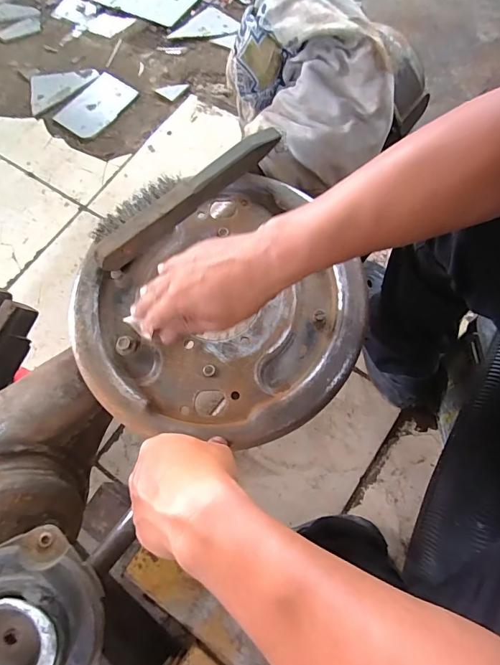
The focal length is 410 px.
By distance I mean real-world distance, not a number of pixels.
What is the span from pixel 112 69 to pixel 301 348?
1028 millimetres

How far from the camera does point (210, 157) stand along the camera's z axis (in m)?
0.955

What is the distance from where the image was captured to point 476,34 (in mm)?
947

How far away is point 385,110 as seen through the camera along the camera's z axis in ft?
1.541

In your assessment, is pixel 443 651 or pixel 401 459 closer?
pixel 443 651

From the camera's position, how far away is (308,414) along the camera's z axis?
0.385 meters

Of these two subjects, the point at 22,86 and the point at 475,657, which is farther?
the point at 22,86

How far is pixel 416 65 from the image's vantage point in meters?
0.508

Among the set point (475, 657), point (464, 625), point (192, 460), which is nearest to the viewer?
point (475, 657)

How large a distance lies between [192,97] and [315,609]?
1.064 meters

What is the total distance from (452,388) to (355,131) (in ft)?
1.309

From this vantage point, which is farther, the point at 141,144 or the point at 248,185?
the point at 141,144

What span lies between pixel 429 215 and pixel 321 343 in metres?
0.159

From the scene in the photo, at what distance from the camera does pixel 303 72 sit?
477mm

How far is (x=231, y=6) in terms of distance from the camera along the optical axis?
1.102m

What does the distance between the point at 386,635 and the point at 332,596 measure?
2.8cm

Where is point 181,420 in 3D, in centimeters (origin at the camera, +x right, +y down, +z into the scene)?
(-6.6, 8.4, 39.5)

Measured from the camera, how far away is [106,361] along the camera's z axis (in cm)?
40.9

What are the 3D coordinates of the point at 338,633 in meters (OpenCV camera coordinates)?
(0.042, 0.143, 0.197)

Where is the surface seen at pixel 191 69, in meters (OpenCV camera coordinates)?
(-0.146, -0.654, 1.030)

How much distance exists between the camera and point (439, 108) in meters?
0.892

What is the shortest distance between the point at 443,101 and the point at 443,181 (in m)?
0.771

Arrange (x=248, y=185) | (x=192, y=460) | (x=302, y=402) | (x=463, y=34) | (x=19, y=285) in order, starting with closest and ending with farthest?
(x=192, y=460) → (x=302, y=402) → (x=248, y=185) → (x=19, y=285) → (x=463, y=34)
